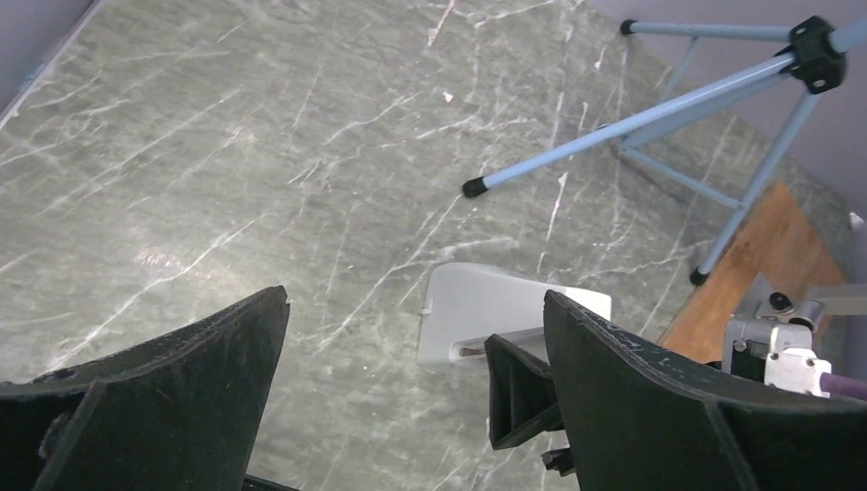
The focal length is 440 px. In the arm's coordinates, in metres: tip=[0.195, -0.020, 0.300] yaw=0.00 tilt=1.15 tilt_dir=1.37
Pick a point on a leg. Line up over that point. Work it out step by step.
Leg: at (808, 101)
Going straight down, the gripper lands at: (297, 328)
Gap right in the picture ≈ 0.394 m
Gap up in the picture ≈ 0.202 m
Picture right, in the arm's axes = (cos(yaw), sin(yaw)) = (cos(0.00), sin(0.00)) = (1.000, 0.000)
Picture up, in the arm's axes = (-sin(yaw), cos(yaw)) = (0.000, 1.000)
Move = gap right × picture right + gap up × picture up = 0.394 × (1.000, 0.000) + 0.202 × (0.000, 1.000) = (0.394, 0.202) m
Goal = tip + move = (0.195, -0.020) + (0.394, 0.202) = (0.589, 0.182) m
Distance to move = √(0.394² + 0.202²) = 0.443 m
Lined up before moving (within 0.02 m)? 0.443 ≥ 0.02, so no
